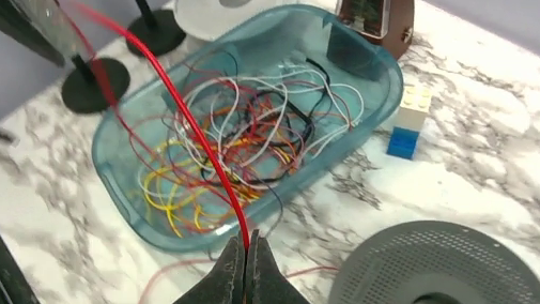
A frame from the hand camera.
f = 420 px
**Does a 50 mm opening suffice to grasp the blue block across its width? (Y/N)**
Y

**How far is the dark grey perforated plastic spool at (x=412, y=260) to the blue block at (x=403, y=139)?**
Somewhere around 179 mm.

